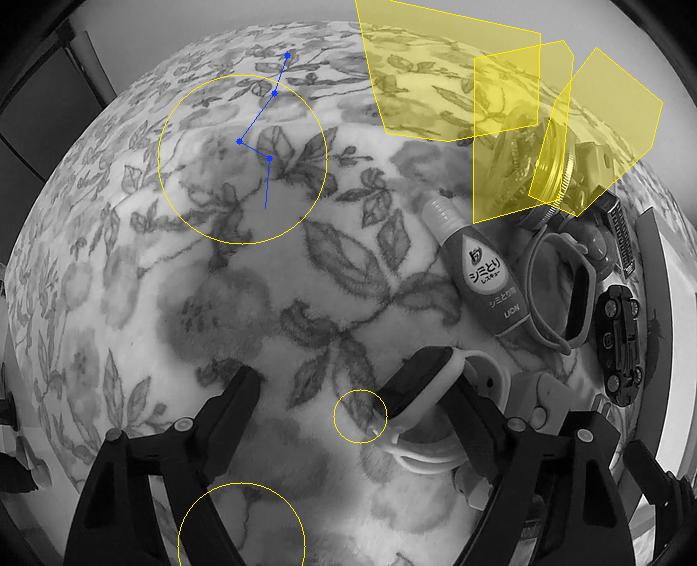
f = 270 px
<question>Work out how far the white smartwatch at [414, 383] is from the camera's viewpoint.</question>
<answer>8.9 centimeters</answer>
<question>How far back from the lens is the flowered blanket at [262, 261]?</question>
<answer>13.5 centimeters</answer>
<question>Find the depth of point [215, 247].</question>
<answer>13.9 centimeters</answer>
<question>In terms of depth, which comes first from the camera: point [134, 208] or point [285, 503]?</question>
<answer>Point [285, 503]</answer>
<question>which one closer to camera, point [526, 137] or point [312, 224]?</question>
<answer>Point [526, 137]</answer>
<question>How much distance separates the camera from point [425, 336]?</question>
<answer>12.2 centimeters</answer>
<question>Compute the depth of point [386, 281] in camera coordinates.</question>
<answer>13.0 centimeters</answer>
